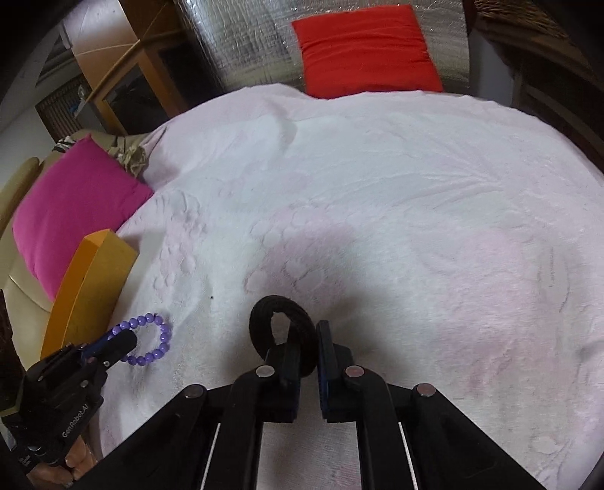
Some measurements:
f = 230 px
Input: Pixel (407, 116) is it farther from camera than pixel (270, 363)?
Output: yes
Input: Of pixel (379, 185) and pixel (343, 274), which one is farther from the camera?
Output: pixel (379, 185)
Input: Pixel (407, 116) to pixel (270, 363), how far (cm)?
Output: 38.0 centimeters
